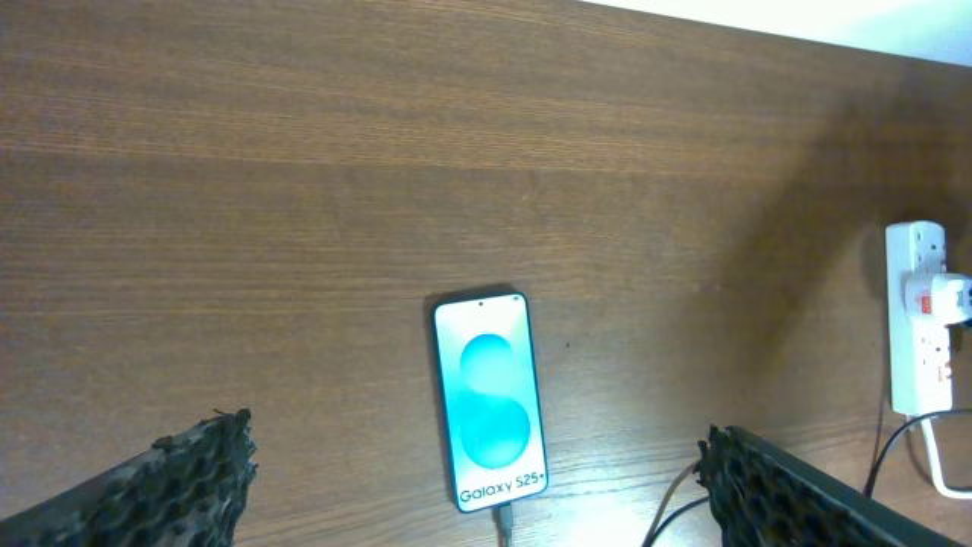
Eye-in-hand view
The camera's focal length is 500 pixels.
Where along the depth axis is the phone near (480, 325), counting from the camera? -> Roughly 371 mm.
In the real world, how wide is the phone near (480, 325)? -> 73 mm, roughly.
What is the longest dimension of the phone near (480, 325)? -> Maybe 156 mm.
